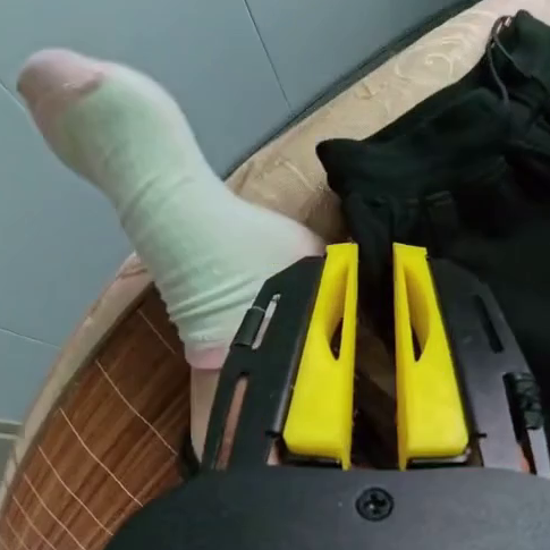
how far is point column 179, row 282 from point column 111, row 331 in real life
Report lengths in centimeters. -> 13.9 centimeters
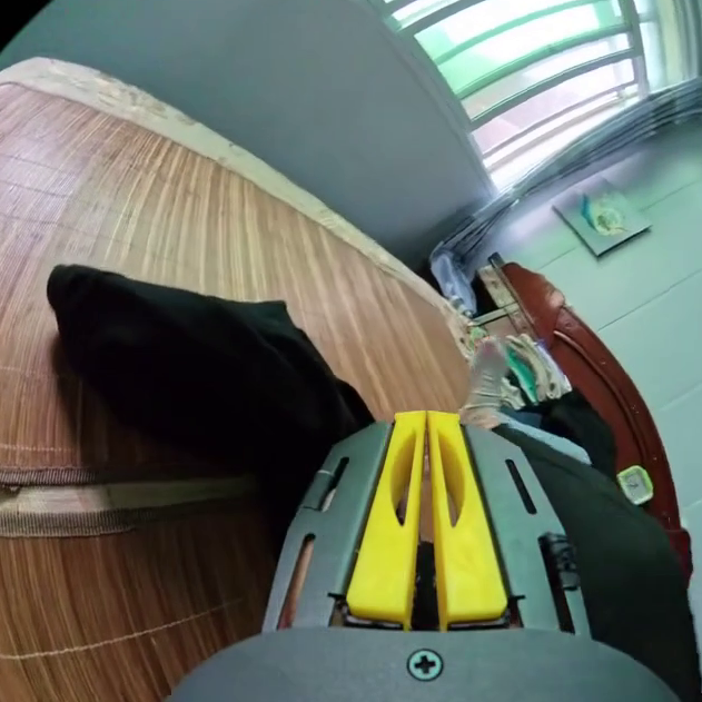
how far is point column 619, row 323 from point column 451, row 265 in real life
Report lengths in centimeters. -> 107.2 centimeters
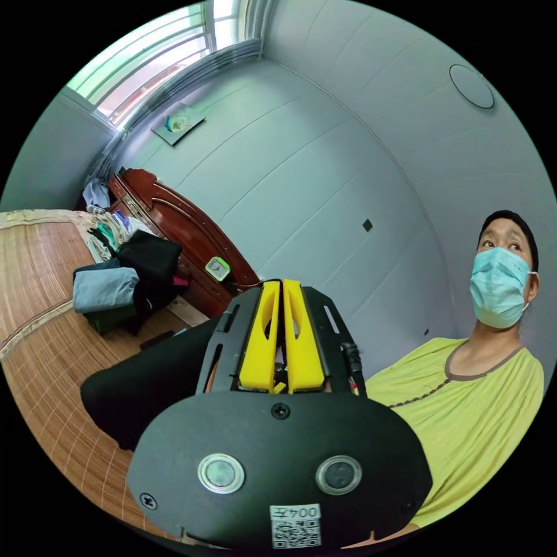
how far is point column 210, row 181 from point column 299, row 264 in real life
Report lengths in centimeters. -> 95.7 centimeters
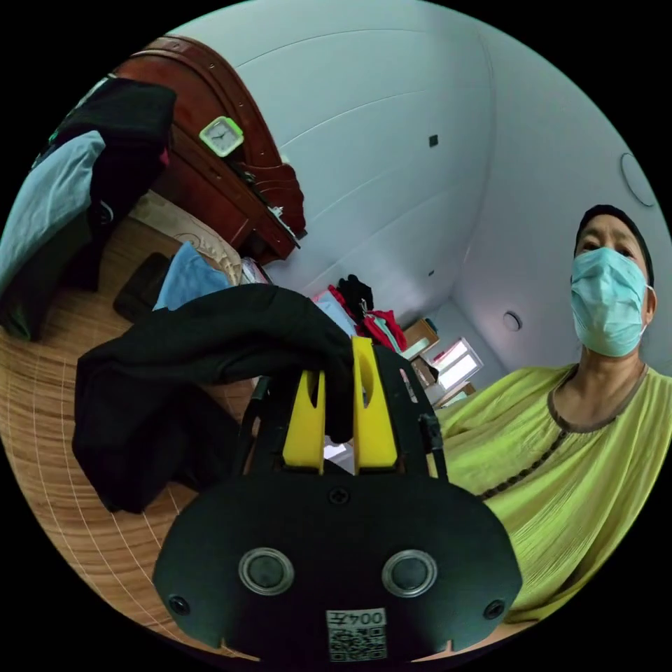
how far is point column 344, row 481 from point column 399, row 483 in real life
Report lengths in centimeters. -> 1.6 centimeters
